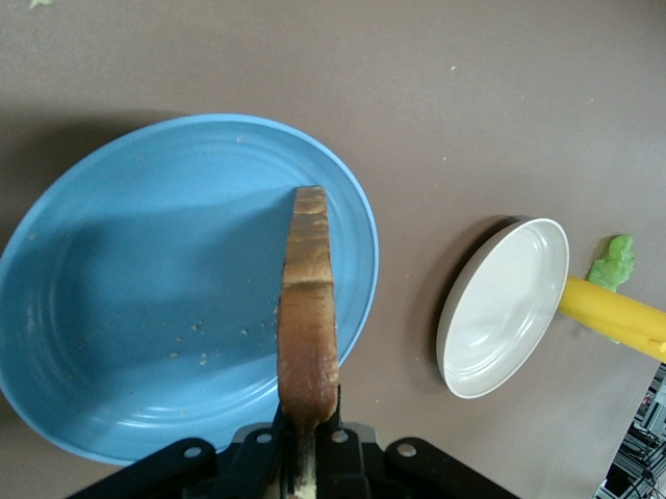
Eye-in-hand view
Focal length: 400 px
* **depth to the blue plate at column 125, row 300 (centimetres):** 20.8
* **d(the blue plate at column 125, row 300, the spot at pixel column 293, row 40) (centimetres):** 16.5
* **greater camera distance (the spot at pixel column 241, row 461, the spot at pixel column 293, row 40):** spot at pixel column 293, row 40
